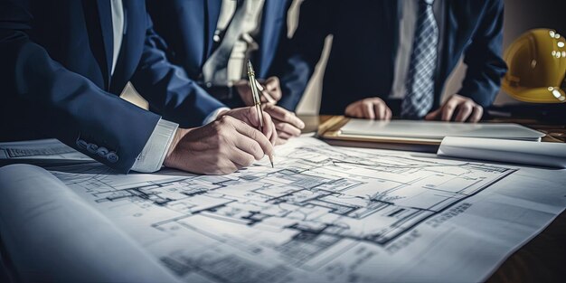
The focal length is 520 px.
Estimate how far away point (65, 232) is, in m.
0.514
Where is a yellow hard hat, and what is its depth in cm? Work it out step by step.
Position in the image: (536, 67)
Edges: (532, 101), (541, 29)
Size in the image = sqrt((541 - 532)^2 + (101 - 29)^2) = 73 px
Real size ≈ 15.5 cm
Depth = focal length * real size / size in the image = 520 * 15.5 / 73 = 110.4 cm
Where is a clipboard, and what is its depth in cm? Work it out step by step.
Position in the image: (416, 141)
Edges: (318, 134), (542, 134)
Size in the image = 542 - 318 = 224 px
Real size ≈ 39.3 cm
Depth = focal length * real size / size in the image = 520 * 39.3 / 224 = 91.2 cm
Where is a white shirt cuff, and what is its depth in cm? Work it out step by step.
Position in the image: (155, 147)
Edges: (141, 172), (171, 122)
Size in the image = sqrt((171 - 141)^2 + (172 - 122)^2) = 58 px
Real size ≈ 8.3 cm
Depth = focal length * real size / size in the image = 520 * 8.3 / 58 = 74.4 cm
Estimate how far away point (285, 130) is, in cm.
93.3
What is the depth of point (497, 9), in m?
1.336
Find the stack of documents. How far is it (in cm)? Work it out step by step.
Position in the image: (434, 130)
Edges: (342, 128), (542, 134)
Size in the image = sqrt((542 - 342)^2 + (134 - 128)^2) = 200 px
Real size ≈ 36.5 cm
Depth = focal length * real size / size in the image = 520 * 36.5 / 200 = 94.9 cm
